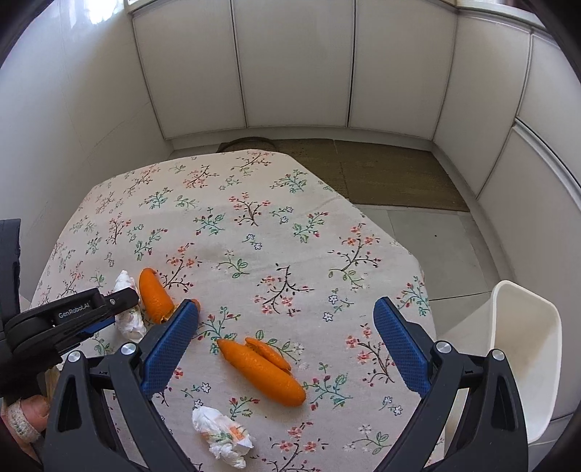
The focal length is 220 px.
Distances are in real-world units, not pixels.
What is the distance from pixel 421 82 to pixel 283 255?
0.853 metres

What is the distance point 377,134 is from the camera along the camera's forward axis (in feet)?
2.633

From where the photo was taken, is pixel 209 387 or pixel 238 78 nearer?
pixel 209 387

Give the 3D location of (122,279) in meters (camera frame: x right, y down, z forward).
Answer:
(-0.168, 0.040, 0.182)

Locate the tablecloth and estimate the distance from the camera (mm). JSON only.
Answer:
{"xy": [254, 233], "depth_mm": 250}

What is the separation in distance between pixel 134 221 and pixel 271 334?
0.786ft

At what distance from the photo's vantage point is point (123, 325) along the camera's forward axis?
5.95 inches

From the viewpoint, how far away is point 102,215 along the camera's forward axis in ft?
0.917

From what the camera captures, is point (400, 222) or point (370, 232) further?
point (400, 222)

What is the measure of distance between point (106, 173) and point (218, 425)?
2.477ft

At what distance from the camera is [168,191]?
0.294 m

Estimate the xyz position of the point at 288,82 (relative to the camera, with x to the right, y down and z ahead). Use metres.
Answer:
(0.008, -0.555, 0.642)

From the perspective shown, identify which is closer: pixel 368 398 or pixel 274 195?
pixel 368 398

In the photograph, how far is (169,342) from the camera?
2.94 inches

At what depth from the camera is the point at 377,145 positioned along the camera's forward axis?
844mm

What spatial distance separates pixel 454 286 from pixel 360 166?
1.696ft

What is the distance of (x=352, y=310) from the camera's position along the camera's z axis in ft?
0.629

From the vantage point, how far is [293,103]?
2.338 ft
